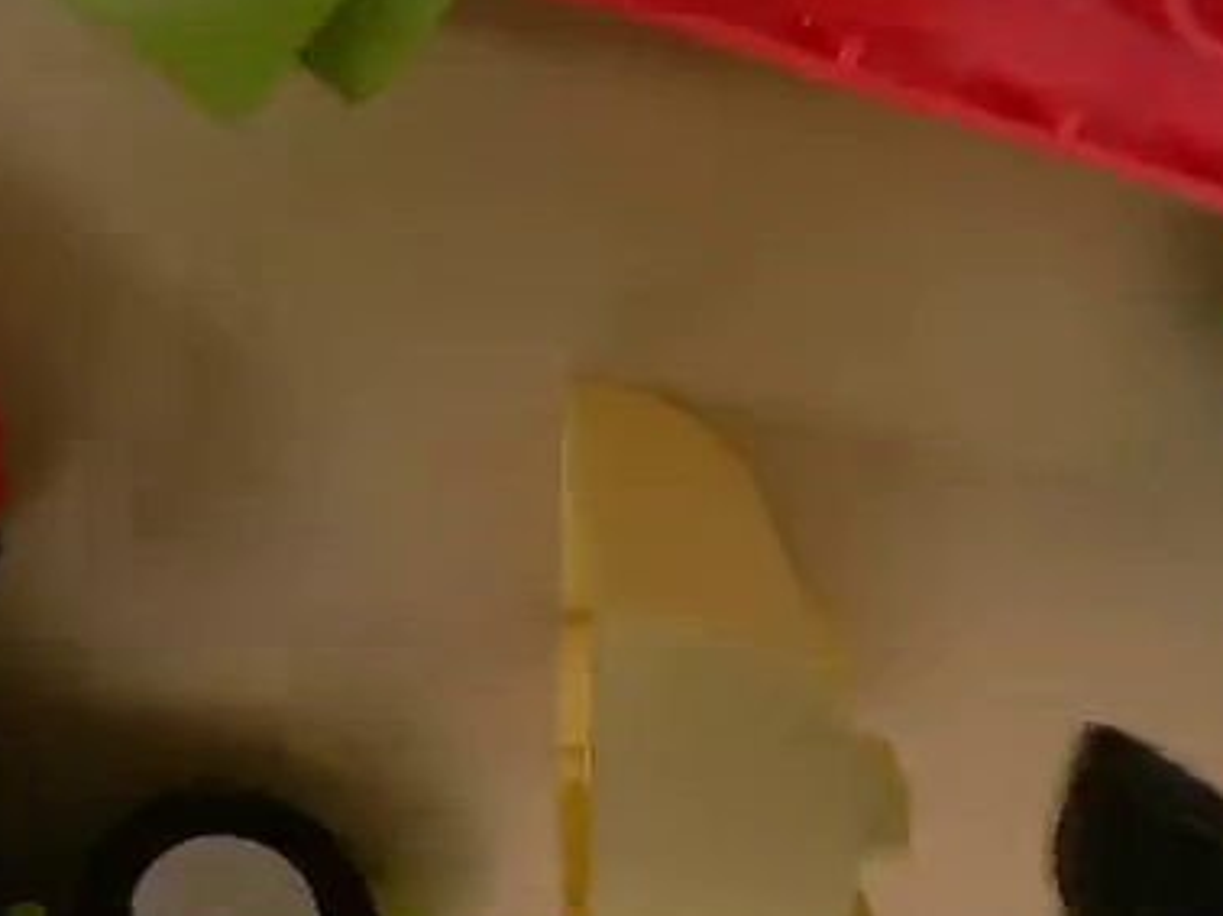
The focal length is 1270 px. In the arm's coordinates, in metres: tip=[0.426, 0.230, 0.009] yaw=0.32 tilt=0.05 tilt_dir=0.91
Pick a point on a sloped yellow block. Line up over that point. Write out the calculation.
Sloped yellow block: at (706, 859)
Spot straight below the gripper: (516, 599)
Offset right in the image: about 0.013 m
Offset up in the image: about -0.001 m
Image right, in the arm's axes = (cos(yaw), sin(yaw)) = (cos(0.32), sin(0.32)) = (0.949, 0.315)
Image up, in the arm's axes = (-sin(yaw), cos(yaw)) = (-0.315, 0.949)
Move = offset right * image right + offset up * image up = 0.013 * (0.949, 0.315) + (-0.001) * (-0.315, 0.949) = (0.013, 0.003) m
New position = tip + move = (0.426, 0.230) + (0.013, 0.003) = (0.439, 0.233) m
Length of the move = sqrt(0.013^2 + 0.003^2) = 0.013 m
Already lined up (within 0.02 m)? 0.013 < 0.02, so yes
